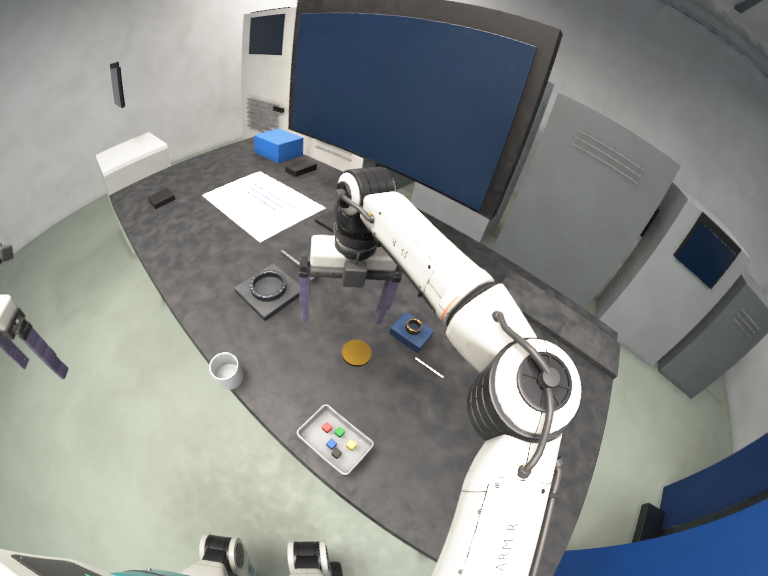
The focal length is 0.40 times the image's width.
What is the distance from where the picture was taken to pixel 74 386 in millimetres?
1033

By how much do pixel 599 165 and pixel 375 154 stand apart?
5.156ft

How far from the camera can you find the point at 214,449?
1097 millimetres

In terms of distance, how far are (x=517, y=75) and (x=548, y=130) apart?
144.8 centimetres

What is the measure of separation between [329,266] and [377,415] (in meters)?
0.353

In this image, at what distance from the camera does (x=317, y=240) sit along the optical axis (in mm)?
438

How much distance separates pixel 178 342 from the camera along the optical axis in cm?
142.0

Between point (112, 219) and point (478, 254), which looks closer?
point (478, 254)

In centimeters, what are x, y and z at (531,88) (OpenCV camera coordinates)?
(30.9, -41.8, 49.2)

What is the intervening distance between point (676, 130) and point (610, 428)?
293.8 centimetres

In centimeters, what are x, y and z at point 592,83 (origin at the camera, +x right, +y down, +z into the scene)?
(215.2, -211.1, 212.4)

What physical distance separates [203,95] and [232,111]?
503mm

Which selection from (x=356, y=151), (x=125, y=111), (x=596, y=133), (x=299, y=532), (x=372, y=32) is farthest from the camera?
(x=125, y=111)

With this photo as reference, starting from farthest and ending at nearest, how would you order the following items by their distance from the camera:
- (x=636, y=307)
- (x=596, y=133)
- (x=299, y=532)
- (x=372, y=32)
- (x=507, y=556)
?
1. (x=636, y=307)
2. (x=596, y=133)
3. (x=299, y=532)
4. (x=372, y=32)
5. (x=507, y=556)

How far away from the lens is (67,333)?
47.90 inches

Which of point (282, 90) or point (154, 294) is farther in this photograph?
point (282, 90)

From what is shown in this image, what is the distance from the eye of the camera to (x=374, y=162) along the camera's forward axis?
854 mm

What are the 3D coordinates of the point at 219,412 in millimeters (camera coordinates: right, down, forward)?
(-783, 593, 1225)

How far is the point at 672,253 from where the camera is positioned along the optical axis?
54.41 inches

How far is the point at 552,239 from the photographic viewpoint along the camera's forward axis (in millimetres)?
1955

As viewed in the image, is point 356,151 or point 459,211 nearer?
point 356,151

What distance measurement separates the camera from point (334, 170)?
4.427 ft

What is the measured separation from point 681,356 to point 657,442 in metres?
0.762
